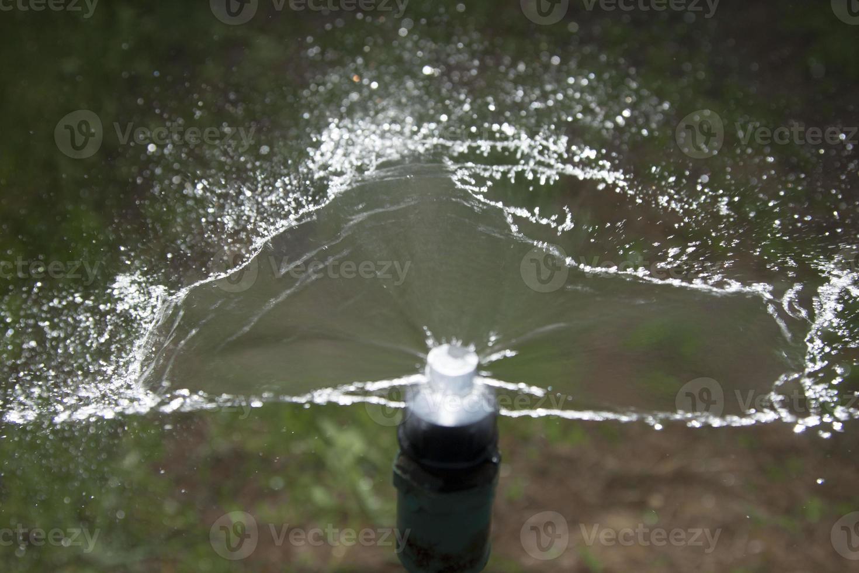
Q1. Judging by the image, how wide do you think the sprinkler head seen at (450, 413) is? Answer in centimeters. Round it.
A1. Maybe 2cm.

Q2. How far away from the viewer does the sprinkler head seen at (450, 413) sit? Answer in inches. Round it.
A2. That's 12in.

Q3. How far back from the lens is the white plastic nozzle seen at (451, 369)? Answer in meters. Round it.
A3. Roughly 0.31m from the viewpoint.

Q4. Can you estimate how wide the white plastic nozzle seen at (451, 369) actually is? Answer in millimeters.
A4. 14mm wide.

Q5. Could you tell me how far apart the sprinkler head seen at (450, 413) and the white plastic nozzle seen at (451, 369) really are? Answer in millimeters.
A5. It's about 12mm.

